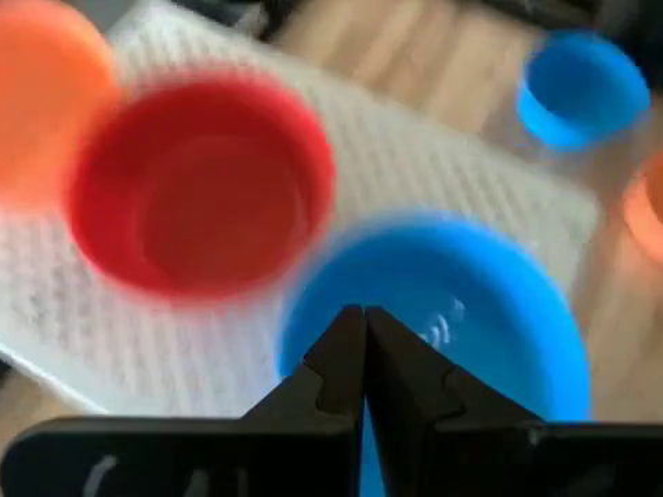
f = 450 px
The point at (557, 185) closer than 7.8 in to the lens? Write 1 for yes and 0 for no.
0
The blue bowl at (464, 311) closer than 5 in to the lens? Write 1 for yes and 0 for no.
0
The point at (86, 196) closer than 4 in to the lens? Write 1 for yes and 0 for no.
0
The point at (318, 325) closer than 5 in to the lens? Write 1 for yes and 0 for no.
0
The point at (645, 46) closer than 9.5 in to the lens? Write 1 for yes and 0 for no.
0
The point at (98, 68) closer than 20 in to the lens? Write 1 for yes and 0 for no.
1
